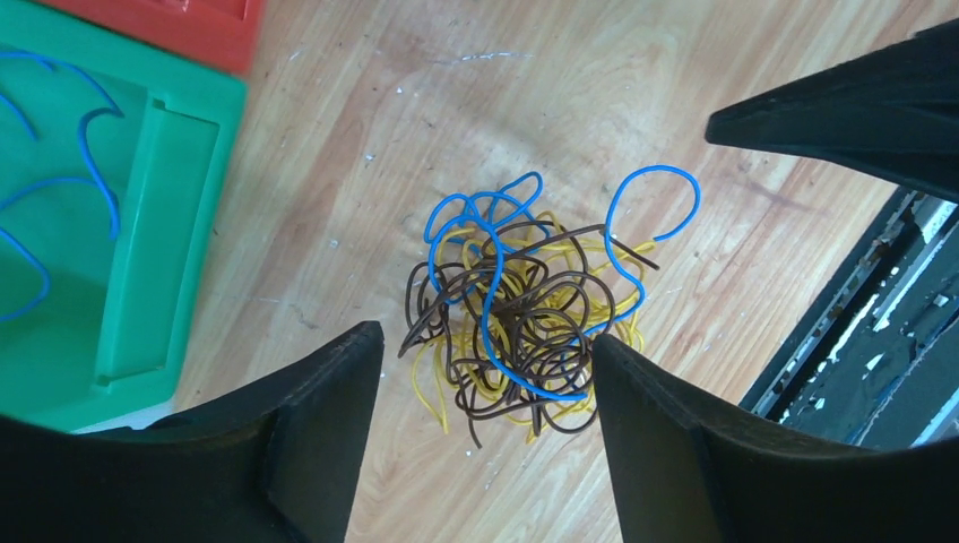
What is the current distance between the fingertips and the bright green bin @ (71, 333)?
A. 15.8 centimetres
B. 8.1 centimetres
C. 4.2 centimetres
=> A
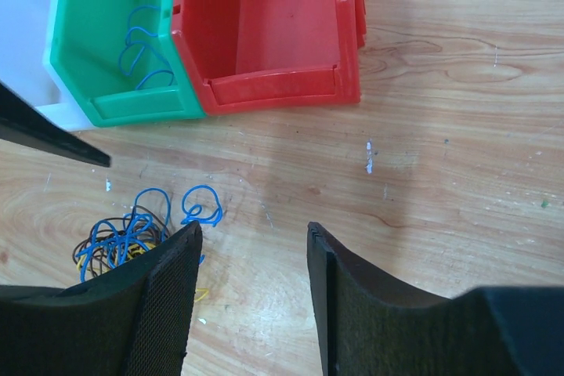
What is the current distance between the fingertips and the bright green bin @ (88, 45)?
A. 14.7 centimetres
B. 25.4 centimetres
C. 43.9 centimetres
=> B
